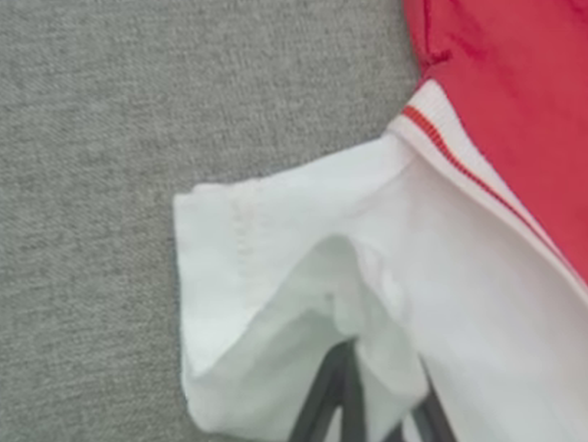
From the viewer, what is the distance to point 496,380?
5.46 inches

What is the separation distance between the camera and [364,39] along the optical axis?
0.167 m

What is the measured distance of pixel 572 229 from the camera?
15.6 centimetres

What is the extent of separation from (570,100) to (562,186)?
0.023 meters

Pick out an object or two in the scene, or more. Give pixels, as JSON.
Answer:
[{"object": "white sleeve", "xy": [319, 295]}]

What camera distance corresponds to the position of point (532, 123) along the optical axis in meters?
0.164

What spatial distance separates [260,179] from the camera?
0.498 feet

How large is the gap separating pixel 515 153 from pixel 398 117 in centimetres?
2.8

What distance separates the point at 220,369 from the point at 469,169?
0.069 meters

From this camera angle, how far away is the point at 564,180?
16.0 cm

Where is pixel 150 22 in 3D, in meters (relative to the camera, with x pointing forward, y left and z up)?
(0.161, 0.031, 0.043)

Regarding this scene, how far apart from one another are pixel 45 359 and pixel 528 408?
0.097 meters

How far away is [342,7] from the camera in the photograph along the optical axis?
169 millimetres

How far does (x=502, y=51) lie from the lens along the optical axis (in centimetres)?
16.7

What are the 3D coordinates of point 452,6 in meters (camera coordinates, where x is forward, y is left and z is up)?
(0.167, -0.037, 0.049)
